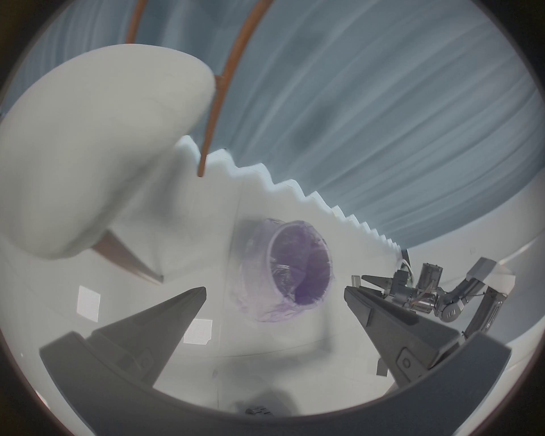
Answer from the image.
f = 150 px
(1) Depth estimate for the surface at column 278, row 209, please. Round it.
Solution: 72 cm
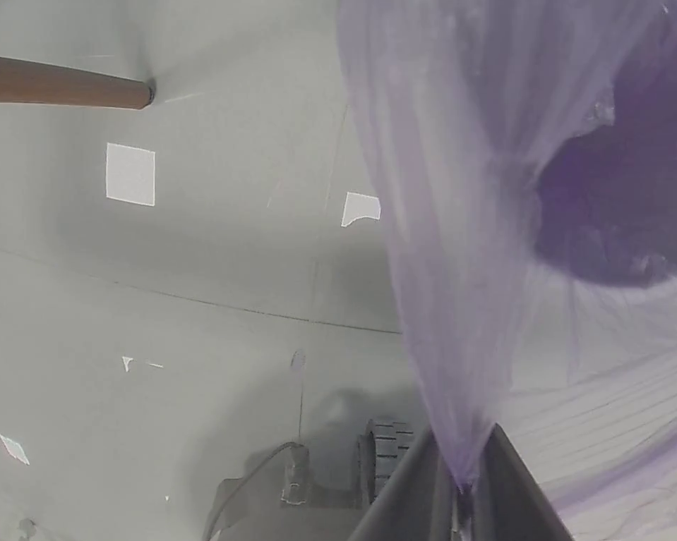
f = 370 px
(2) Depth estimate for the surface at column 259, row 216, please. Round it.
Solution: 39 cm
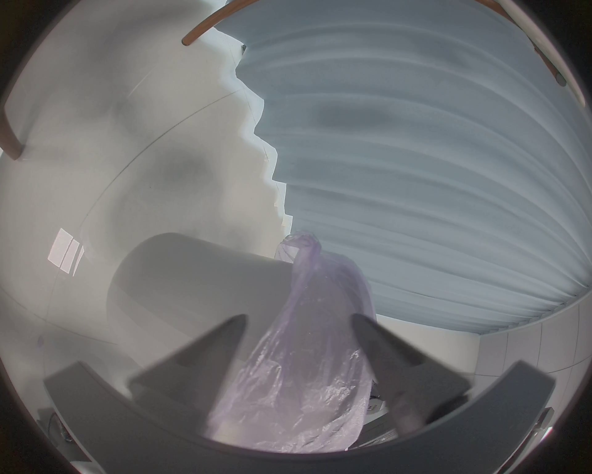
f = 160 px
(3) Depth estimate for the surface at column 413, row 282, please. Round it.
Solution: 85 cm
